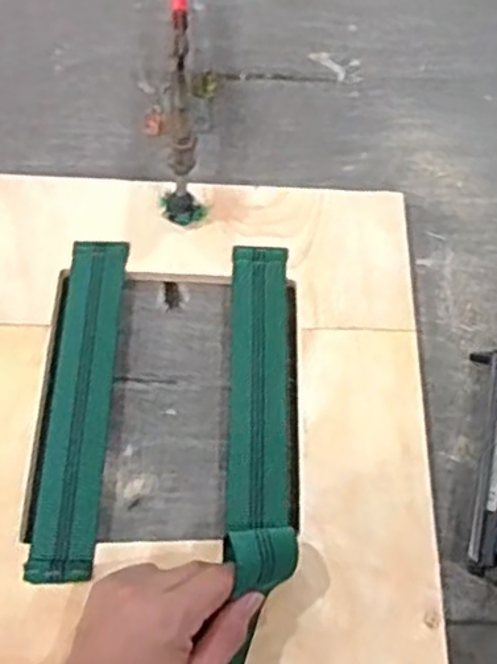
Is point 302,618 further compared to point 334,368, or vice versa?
point 334,368

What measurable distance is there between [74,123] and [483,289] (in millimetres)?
423

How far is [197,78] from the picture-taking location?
82.0 cm

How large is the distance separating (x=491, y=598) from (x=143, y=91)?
569 millimetres

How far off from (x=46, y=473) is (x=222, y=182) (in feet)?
1.011

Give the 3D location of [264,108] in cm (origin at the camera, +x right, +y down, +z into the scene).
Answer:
(1.6, -22.3, 80.5)

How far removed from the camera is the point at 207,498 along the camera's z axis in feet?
2.018

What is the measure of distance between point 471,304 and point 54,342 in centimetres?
35.8

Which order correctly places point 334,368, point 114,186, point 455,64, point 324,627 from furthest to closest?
1. point 455,64
2. point 114,186
3. point 334,368
4. point 324,627

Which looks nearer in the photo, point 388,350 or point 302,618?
point 302,618

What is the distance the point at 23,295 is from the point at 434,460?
14.36 inches

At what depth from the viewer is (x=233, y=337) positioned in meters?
0.665

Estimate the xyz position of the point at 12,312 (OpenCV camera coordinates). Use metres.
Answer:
(-0.196, -0.016, 0.673)

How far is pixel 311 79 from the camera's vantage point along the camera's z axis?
0.826 metres

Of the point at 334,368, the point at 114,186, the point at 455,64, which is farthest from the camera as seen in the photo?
the point at 455,64

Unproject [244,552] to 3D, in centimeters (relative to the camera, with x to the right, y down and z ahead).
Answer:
(-0.2, 14.4, 52.3)

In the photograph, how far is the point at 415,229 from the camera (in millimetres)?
740

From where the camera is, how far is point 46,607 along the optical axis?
0.562 metres

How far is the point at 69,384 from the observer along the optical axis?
0.645 m

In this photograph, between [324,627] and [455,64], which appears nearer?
[324,627]

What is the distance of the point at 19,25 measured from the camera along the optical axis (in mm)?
858

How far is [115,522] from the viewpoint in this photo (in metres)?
0.607

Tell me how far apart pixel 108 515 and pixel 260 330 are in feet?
0.625
